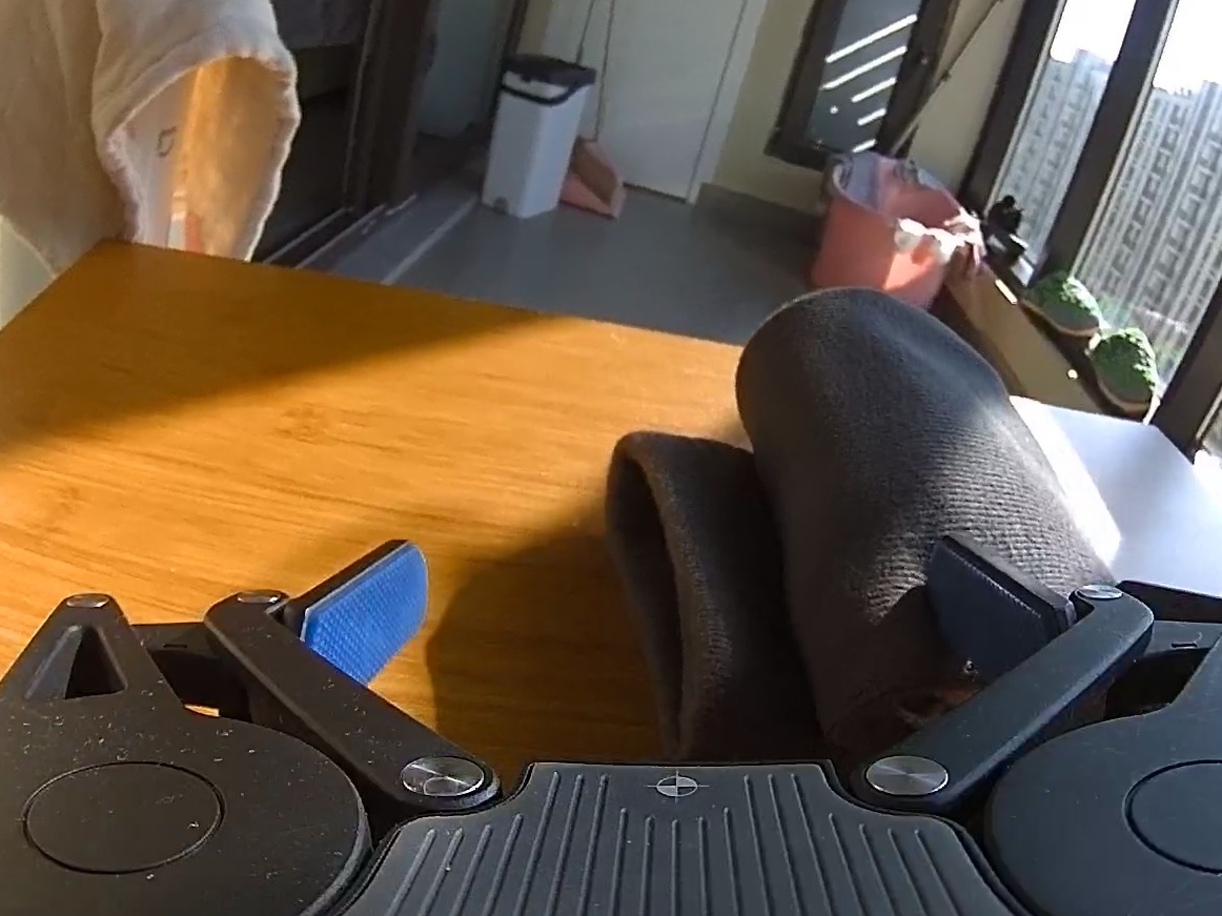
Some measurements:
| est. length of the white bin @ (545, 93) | 417 mm |
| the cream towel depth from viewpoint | 236 mm |
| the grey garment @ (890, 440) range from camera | 173 mm |
